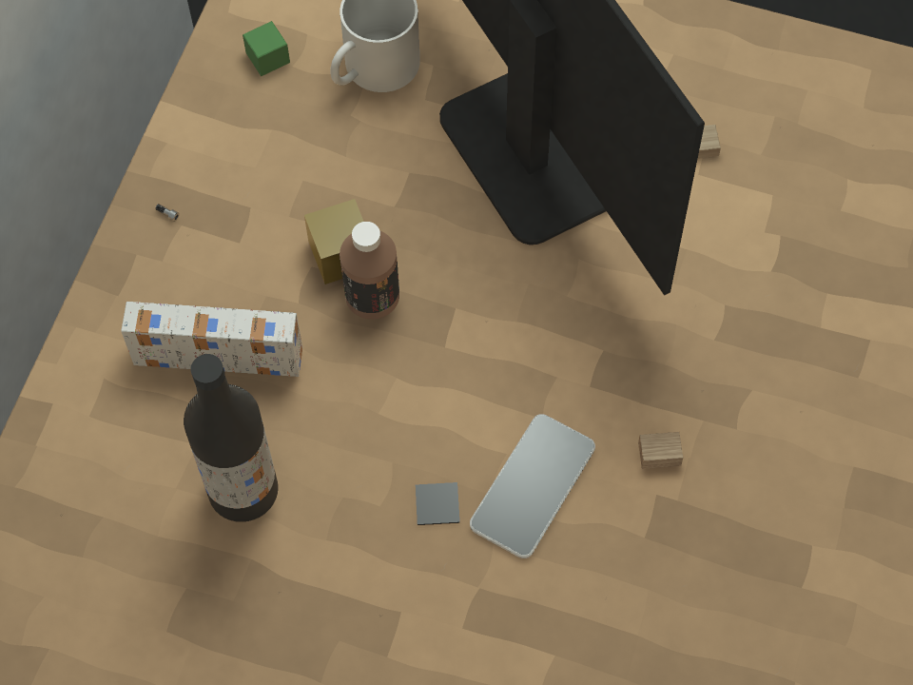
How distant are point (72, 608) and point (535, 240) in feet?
2.157

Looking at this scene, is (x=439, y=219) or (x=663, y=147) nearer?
(x=663, y=147)

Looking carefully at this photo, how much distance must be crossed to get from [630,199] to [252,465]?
0.487 m

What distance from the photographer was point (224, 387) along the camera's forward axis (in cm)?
174.6

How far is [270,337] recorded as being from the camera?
77.80 inches

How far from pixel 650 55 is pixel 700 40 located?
537 millimetres

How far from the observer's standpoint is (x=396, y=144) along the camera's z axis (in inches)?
85.99

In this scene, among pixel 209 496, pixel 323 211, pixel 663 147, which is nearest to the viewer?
pixel 663 147

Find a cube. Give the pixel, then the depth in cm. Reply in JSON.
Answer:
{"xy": [266, 48], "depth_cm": 219.8}

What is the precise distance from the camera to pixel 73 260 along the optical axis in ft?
8.322

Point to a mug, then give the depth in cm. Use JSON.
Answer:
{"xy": [378, 56], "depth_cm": 215.1}

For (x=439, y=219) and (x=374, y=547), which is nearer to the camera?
(x=374, y=547)

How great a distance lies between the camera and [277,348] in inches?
78.30

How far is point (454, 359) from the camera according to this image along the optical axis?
2.058 m

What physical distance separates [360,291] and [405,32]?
32.4cm

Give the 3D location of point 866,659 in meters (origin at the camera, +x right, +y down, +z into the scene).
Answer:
(0.423, 0.327, 1.900)

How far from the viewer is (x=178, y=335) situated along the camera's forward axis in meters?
1.979

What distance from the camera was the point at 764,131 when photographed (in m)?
2.187

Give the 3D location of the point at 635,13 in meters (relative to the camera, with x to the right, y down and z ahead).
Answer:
(0.220, -0.404, 2.265)
